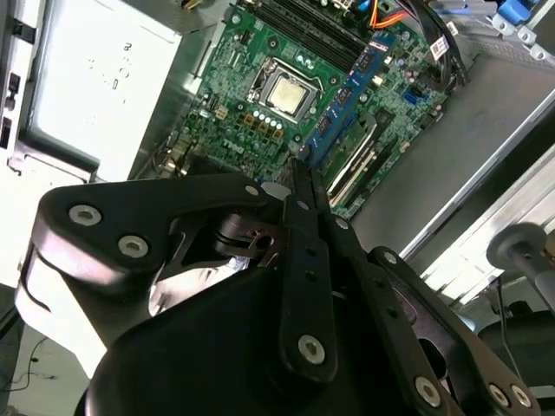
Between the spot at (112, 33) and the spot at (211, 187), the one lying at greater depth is the spot at (112, 33).
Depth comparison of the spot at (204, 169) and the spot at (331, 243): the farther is the spot at (204, 169).
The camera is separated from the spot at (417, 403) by 2.5 in.
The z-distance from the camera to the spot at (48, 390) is 75.6 in.
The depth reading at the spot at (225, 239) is 4.4 in.
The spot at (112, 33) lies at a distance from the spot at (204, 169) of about 6.3 in.
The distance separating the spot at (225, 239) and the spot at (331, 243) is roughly 1.4 in.
